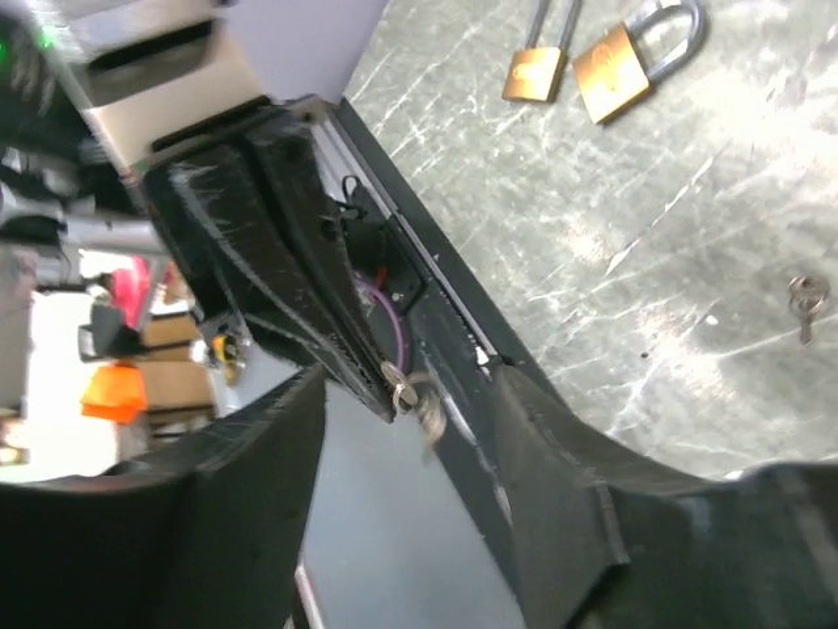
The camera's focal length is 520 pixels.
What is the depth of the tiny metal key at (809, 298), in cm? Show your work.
True size ≈ 4.3 cm
Opposite edges: (809, 275), (809, 343)
Apparent size = 343 − 275 = 68 px
Distance from the camera = focal length × true size / apparent size = 520 × 4.3 / 68 = 32.9 cm
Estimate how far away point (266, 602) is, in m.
0.097
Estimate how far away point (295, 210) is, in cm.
19.3
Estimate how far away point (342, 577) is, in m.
0.662
